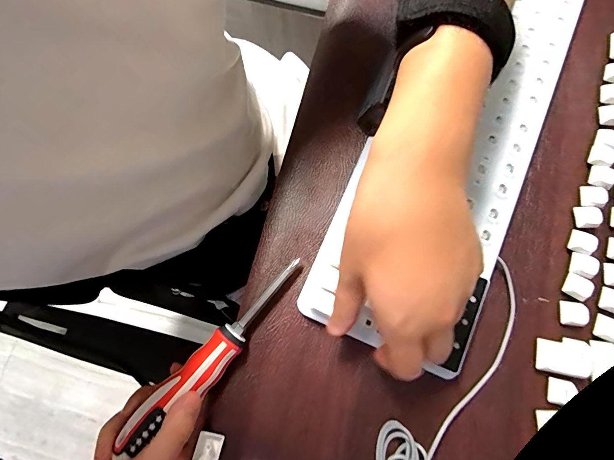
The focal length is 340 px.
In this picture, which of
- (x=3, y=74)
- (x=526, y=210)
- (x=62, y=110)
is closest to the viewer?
(x=3, y=74)

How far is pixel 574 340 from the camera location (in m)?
0.263

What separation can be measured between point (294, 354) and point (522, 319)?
184 mm

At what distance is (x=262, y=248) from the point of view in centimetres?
28.8

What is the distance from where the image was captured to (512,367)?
0.264 meters

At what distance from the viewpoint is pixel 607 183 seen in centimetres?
28.5

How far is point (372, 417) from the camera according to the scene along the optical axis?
0.259 m

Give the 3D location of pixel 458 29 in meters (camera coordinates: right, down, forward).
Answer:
(0.074, -0.098, 0.166)

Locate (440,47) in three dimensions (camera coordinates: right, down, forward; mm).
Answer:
(66, -91, 169)

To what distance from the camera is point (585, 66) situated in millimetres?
324

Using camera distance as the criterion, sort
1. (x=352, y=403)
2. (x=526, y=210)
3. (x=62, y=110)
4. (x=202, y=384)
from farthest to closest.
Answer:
(x=526, y=210)
(x=352, y=403)
(x=202, y=384)
(x=62, y=110)

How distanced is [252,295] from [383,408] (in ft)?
0.440

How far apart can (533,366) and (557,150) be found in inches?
7.37

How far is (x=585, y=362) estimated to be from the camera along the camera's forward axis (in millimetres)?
257

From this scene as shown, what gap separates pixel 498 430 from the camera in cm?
25.6

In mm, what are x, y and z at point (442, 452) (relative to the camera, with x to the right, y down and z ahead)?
(100, 164, 250)

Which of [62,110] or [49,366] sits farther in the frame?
[49,366]

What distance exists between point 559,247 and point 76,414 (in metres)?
1.228

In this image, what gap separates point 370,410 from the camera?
26.0 centimetres

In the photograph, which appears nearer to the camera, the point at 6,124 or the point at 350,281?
the point at 6,124

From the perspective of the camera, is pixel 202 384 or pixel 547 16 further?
pixel 547 16

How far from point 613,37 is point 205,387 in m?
0.472

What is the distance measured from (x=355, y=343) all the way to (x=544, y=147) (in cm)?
24.0
